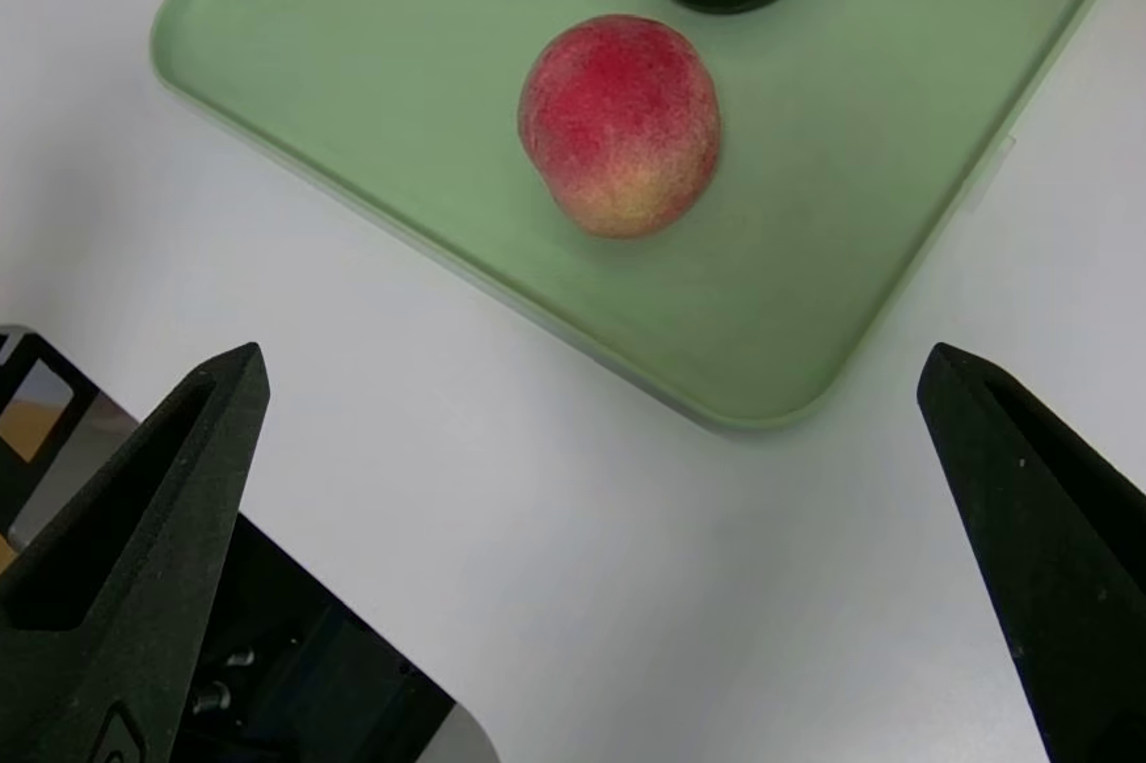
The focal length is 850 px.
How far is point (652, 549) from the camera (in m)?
0.314
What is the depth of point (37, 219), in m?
0.452
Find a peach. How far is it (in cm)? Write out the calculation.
Position in the image: (619, 123)
Endpoints: (568, 30), (680, 217)
Apparent size = √((680 - 568)² + (217 - 30)²) = 218 px
Physical size ≈ 7.4 cm
Distance from the camera = focal length · physical size / apparent size = 850 · 7.4 / 218 = 28.9 cm
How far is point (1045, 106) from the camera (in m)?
0.297
